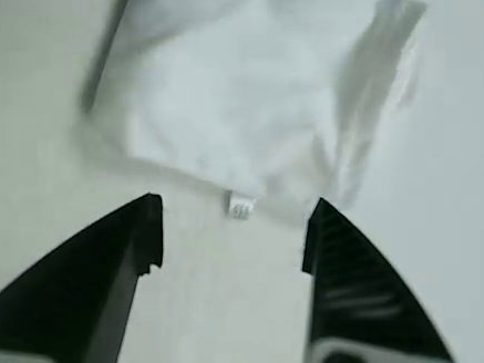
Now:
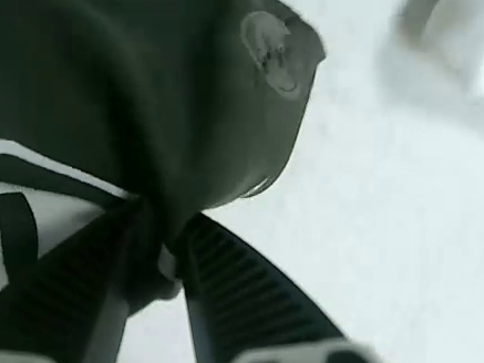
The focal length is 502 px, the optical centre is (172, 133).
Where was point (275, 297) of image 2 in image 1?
on the gripper
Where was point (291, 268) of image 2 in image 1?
hidden
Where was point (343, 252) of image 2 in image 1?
hidden
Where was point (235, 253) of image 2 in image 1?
on the gripper
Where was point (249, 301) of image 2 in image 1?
on the gripper
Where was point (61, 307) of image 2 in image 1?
on the gripper
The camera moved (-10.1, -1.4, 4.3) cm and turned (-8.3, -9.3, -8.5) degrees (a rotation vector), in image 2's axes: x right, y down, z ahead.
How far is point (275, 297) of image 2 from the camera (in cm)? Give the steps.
Match in image 1: it moves with the camera, so can't triangulate
Estimated depth ~ 9.7 cm
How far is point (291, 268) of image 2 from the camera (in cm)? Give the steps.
Match in image 1: hidden, so can't triangulate
Estimated depth ~ 25.4 cm
